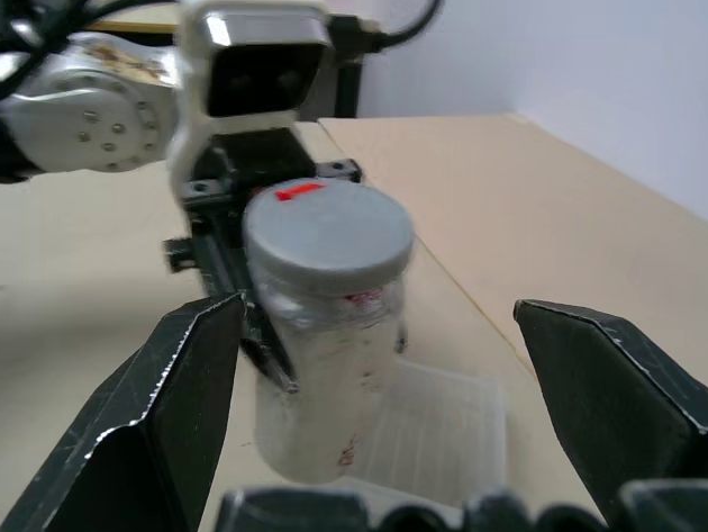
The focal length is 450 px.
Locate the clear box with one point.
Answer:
(438, 430)

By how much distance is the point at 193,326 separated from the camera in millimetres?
74

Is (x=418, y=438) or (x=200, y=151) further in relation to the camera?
(x=418, y=438)

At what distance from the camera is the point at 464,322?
37.9 centimetres

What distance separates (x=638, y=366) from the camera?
2.60 inches

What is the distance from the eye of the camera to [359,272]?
11.2 cm

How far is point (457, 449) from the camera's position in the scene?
0.274 metres

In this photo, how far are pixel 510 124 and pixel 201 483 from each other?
2.811 feet

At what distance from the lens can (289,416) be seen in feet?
0.498

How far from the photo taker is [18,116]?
0.653 feet

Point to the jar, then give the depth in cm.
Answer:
[326, 368], 13.3 cm

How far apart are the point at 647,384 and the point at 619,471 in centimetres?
1.6

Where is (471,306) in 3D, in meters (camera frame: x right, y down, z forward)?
(0.105, 0.036, 0.399)

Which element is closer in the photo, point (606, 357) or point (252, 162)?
point (606, 357)

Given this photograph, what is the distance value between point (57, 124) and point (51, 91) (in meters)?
0.015

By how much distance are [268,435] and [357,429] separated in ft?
0.113

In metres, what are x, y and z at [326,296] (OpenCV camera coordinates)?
(-0.007, 0.008, 0.116)

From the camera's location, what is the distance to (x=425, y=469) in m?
0.260

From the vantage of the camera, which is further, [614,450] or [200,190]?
[200,190]
